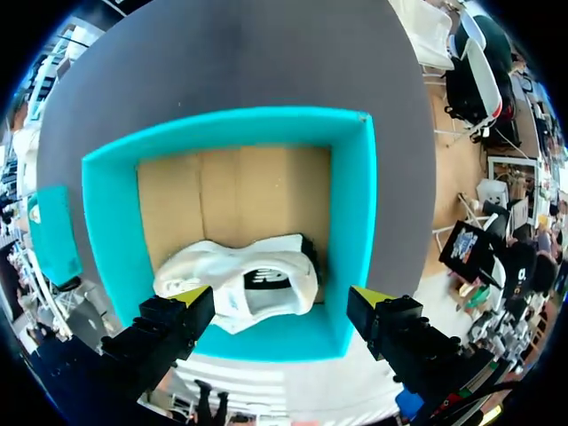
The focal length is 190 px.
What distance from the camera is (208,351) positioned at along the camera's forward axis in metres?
0.208

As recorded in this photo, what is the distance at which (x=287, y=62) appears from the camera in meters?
0.242

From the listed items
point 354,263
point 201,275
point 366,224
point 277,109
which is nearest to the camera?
point 277,109

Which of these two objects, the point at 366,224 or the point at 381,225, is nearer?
the point at 366,224

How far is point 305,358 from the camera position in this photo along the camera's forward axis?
0.203 m

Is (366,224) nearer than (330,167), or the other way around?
(366,224)

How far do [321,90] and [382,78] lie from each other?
13.3 cm

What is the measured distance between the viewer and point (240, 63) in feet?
0.793

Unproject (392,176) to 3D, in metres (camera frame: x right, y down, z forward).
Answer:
(0.194, -0.073, 0.283)

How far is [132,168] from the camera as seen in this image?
0.867 feet

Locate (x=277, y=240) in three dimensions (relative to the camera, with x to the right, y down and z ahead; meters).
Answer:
(-0.007, 0.035, 0.280)

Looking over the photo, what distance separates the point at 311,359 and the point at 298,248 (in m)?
0.167

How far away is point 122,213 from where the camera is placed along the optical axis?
245 mm

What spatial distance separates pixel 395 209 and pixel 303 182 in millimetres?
178

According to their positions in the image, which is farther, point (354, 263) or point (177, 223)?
point (177, 223)

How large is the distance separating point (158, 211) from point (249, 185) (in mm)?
184

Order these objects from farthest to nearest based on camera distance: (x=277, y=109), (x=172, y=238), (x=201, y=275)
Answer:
(x=172, y=238) > (x=201, y=275) > (x=277, y=109)

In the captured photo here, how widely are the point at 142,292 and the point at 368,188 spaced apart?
0.415 m

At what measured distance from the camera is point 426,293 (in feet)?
4.039

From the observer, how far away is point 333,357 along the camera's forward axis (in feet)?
0.660

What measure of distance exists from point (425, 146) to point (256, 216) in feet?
1.149

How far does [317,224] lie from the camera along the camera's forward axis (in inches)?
11.68

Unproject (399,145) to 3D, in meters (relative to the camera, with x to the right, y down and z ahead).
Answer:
(0.211, -0.130, 0.271)
